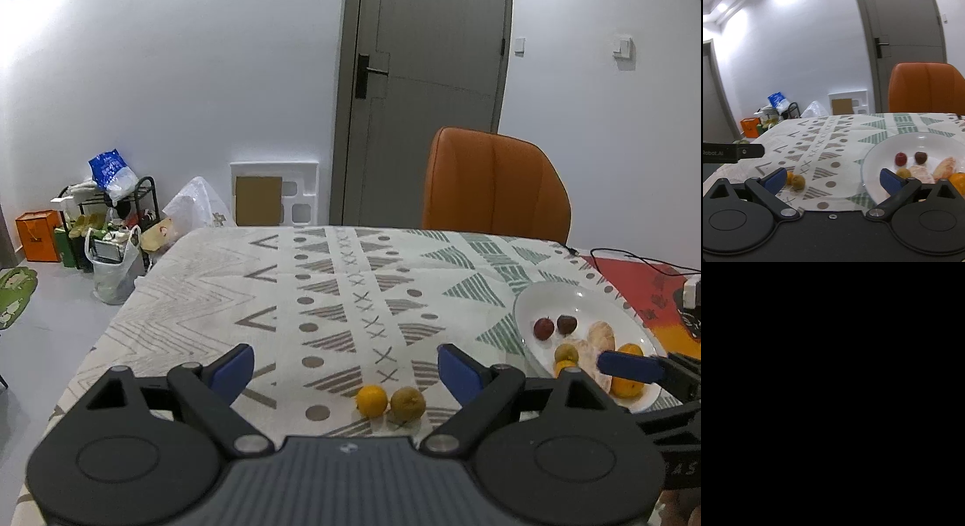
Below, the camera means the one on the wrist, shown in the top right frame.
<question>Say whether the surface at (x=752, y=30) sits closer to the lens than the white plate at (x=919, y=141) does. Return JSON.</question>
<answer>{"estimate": false}</answer>
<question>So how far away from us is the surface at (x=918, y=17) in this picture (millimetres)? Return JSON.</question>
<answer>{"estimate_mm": 1028}</answer>
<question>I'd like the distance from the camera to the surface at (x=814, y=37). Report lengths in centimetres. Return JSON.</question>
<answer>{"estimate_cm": 147.6}</answer>
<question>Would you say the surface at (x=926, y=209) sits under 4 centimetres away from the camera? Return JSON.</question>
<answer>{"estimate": false}</answer>
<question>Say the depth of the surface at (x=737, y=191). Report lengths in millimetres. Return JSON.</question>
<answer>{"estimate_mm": 72}</answer>
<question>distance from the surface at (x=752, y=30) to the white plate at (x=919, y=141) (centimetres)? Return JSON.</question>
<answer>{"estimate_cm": 238.6}</answer>
